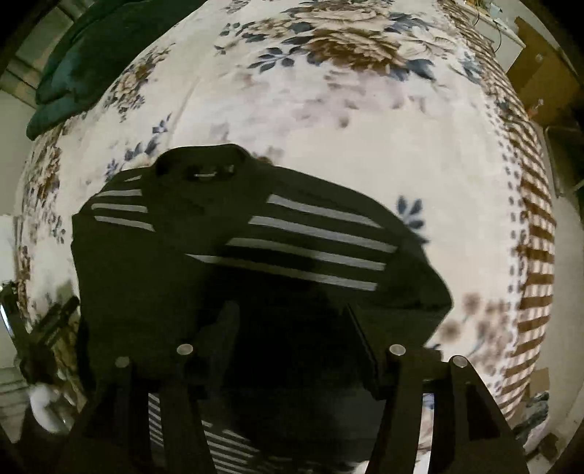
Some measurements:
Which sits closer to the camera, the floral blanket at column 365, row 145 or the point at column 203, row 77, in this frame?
floral blanket at column 365, row 145

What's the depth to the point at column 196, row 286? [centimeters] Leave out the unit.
19.6

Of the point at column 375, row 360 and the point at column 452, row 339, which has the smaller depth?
point at column 375, row 360

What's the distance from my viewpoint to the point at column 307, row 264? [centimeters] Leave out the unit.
19.0

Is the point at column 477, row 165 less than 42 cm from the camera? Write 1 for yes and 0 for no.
1

